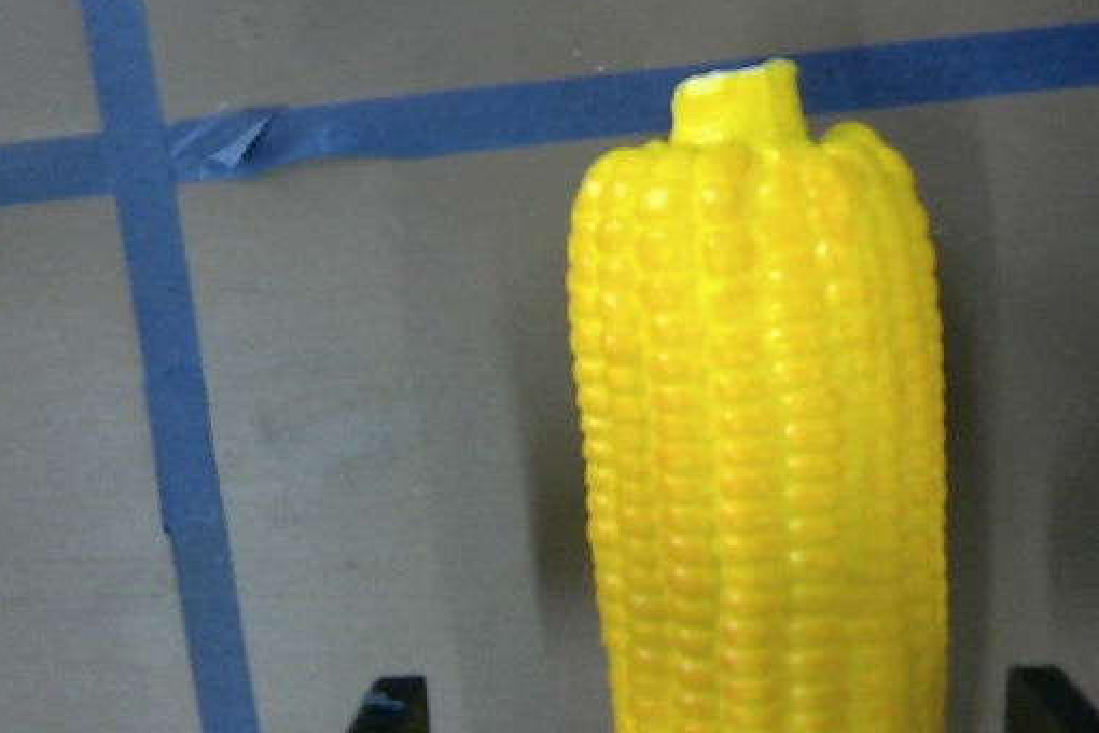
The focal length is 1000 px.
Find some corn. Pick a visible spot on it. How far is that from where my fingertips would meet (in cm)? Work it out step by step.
Where the fingertips would meet: at (712, 699), depth ≈ 16.0 cm
Corn: at (755, 320), depth ≈ 12.3 cm
Forward = object depth - fingertip depth = 12.3 - 16.0 = -3.7 cm
Right of the fingertips ≈ 0.2 cm
Down from the fingertips ≈ -6.0 cm
Total distance = sqrt(forward^2 + right^2 + down^2) = sqrt((-3.7)^2 + 0.2^2 + (-6.0)^2) = 7.1 cm
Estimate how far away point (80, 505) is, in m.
0.171
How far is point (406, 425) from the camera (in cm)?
16.9
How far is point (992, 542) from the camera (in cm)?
17.2
